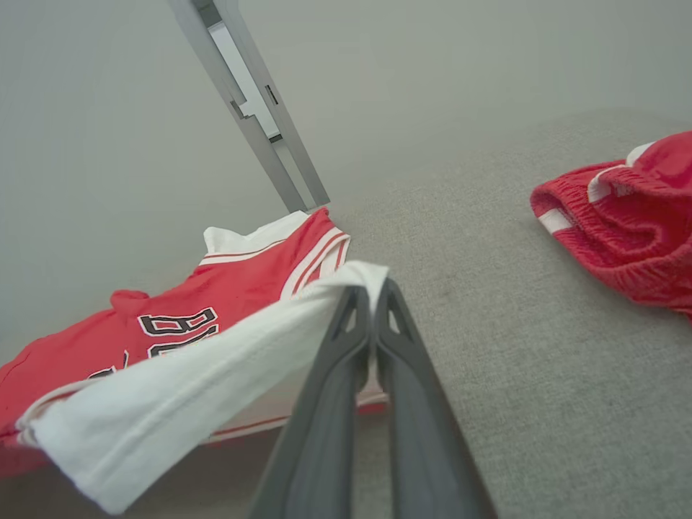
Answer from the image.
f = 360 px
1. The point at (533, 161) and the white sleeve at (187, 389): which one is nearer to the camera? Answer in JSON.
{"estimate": "white sleeve at (187, 389)"}
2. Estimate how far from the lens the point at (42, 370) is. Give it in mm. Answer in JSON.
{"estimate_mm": 360}
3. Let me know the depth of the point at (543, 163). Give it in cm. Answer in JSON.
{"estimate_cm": 32.4}
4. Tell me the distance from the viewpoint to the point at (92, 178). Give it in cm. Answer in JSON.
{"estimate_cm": 73.3}
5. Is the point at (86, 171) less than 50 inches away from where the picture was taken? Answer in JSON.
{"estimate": true}
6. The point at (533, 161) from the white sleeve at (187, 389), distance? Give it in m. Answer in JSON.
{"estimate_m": 0.347}
